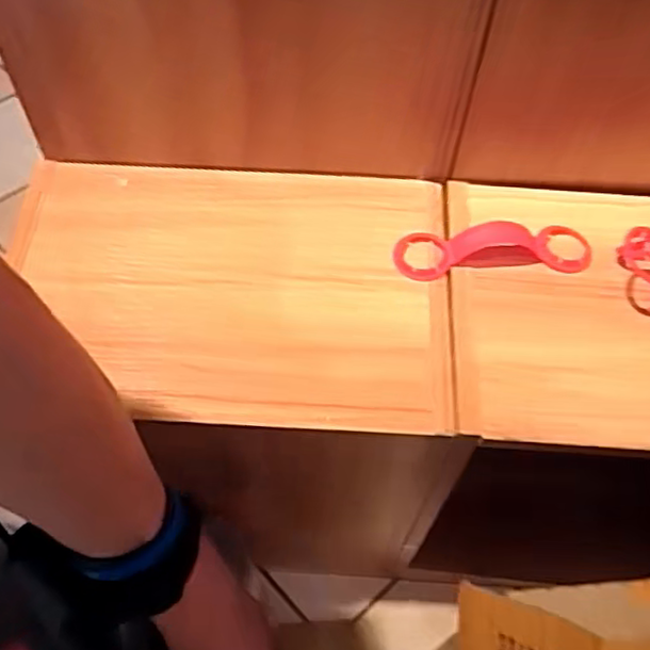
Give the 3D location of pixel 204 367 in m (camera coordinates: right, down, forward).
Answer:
(-0.074, 0.026, 0.427)

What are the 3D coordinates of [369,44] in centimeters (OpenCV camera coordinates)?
(2.9, -18.2, 45.3)

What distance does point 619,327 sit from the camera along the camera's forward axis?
45.1cm

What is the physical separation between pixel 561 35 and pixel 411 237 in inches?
6.42

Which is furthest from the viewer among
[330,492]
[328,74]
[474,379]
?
[330,492]

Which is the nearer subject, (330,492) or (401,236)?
(401,236)

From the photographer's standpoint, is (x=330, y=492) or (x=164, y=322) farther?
(x=330, y=492)

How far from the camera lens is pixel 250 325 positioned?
1.456ft

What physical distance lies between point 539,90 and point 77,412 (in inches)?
15.06

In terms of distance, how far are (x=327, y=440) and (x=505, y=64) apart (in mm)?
385

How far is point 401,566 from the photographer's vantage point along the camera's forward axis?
2.387 ft

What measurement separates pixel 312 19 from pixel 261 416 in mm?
248

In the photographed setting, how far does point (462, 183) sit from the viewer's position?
20.05 inches

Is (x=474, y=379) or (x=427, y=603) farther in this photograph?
(x=427, y=603)

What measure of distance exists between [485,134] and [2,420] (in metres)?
0.377

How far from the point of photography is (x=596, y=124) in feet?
1.671

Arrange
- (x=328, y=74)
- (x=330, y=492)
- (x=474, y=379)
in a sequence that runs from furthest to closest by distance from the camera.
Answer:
(x=330, y=492)
(x=328, y=74)
(x=474, y=379)

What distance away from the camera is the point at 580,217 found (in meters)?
0.503

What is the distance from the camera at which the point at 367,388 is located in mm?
420

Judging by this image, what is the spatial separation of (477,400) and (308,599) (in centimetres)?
41.3

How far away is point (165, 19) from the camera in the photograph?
1.421 ft

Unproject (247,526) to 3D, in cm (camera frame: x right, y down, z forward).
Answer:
(-8.0, 20.8, 71.8)

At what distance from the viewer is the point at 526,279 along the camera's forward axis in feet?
1.536
